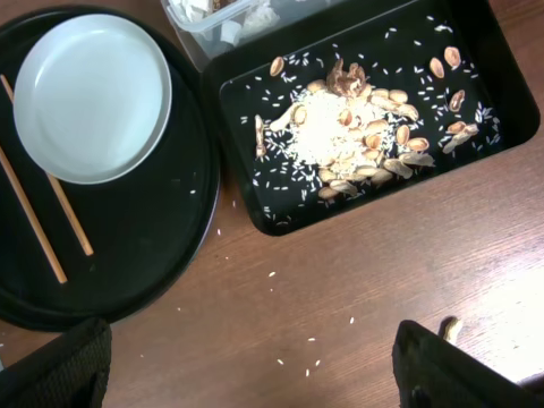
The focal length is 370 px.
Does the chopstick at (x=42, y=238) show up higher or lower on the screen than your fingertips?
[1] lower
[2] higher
2
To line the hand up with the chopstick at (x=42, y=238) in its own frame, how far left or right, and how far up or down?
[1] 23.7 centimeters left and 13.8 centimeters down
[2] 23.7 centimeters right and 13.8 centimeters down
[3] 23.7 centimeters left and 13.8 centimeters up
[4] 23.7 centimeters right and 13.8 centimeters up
1
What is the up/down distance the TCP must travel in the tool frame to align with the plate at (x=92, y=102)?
0.2 centimeters up
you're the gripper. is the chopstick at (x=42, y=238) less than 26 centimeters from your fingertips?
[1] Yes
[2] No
2
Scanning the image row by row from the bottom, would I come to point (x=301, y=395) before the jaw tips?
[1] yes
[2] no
1
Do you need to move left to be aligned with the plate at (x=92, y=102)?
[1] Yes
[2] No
1
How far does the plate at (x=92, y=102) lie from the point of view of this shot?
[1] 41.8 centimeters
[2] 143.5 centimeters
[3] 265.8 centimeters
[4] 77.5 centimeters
1
